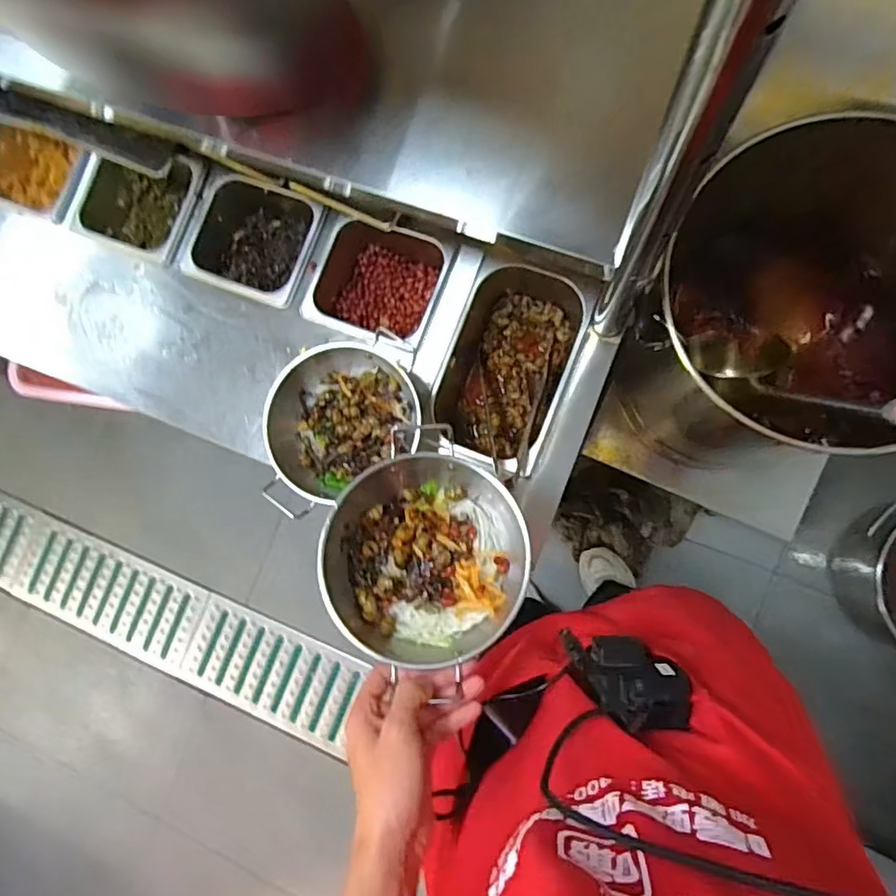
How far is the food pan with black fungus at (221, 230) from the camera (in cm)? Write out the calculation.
Edge pixels: (197, 212), (310, 257)
Physical span ≈ 17.0 cm
Apparent span = √((310 − 197)² + (257 − 212)²) = 122 px
Focal length ≈ 580 px
Distance from the camera = focal length × physical span / apparent span = 580 × 17.0 / 122 = 80.8 cm
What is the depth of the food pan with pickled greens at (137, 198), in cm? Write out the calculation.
Edge pixels: (82, 175), (191, 218)
Physical span ≈ 17.0 cm
Apparent span = √((191 − 82)² + (218 − 175)²) = 117 px
Distance from the camera = focal length × physical span / apparent span = 580 × 17.0 / 117 = 84.3 cm
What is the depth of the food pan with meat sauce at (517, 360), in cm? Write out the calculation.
Edge pixels: (540, 269), (472, 456)
Physical span ≈ 25.8 cm
Apparent span = √((540 − 472)² + (456 − 269)²) = 199 px
Distance from the camera = focal length × physical span / apparent span = 580 × 25.8 / 199 = 75.2 cm
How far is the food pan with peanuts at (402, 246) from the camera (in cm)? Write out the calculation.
Edge pixels: (322, 260), (433, 305)
Physical span ≈ 16.1 cm
Apparent span = √((433 − 322)² + (305 − 260)²) = 120 px
Distance from the camera = focal length × physical span / apparent span = 580 × 16.1 / 120 = 77.8 cm
